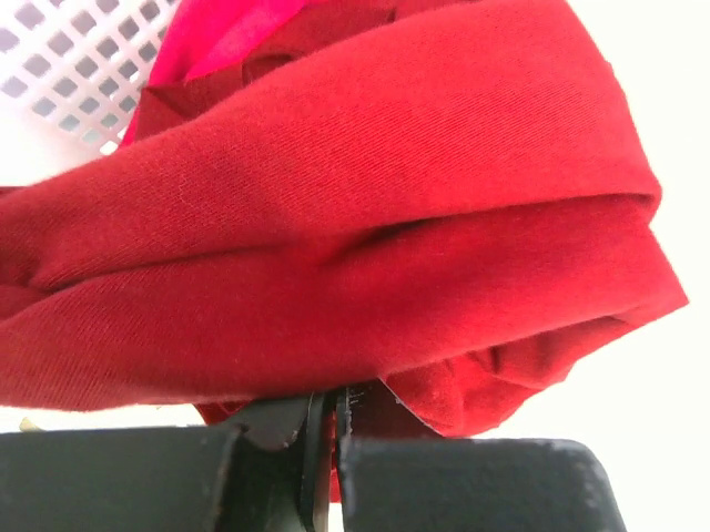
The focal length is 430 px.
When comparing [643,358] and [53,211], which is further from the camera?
[643,358]

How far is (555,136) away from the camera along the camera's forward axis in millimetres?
97

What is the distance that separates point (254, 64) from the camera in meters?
0.179

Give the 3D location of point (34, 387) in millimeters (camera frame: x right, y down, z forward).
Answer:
(-61, 22, 79)

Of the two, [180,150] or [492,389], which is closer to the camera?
[180,150]

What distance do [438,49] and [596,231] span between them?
57 mm

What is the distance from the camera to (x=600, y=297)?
103 millimetres

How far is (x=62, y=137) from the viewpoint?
17.1 cm

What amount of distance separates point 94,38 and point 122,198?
0.106 meters

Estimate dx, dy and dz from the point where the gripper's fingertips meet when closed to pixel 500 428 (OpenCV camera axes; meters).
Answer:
(0.097, 0.078, 0.129)

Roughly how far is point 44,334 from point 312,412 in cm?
5.1

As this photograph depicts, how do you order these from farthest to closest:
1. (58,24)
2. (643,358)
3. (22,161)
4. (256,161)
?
(643,358) > (22,161) > (58,24) > (256,161)

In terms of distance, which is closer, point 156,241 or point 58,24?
point 156,241

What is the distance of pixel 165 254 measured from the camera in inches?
3.39

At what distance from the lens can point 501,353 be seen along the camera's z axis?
5.98 inches

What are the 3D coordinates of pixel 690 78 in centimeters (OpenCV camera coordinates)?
(18.7, -10.9, 24.4)

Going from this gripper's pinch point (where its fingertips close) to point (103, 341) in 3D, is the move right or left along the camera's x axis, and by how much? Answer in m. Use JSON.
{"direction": "left", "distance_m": 0.040}

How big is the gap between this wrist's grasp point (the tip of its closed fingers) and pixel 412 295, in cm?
6.0

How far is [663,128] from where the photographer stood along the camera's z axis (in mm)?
263

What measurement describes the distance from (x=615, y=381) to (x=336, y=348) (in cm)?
27.6

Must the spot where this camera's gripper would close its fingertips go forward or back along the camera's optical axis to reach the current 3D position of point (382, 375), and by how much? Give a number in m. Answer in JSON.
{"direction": "back", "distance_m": 0.054}

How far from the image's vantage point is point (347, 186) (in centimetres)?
8.4

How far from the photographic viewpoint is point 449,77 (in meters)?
0.091

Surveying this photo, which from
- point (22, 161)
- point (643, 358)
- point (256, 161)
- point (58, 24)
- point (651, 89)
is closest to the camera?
point (256, 161)

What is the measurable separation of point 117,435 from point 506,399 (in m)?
0.160

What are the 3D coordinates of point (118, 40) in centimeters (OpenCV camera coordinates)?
(-9.0, -8.5, 15.8)
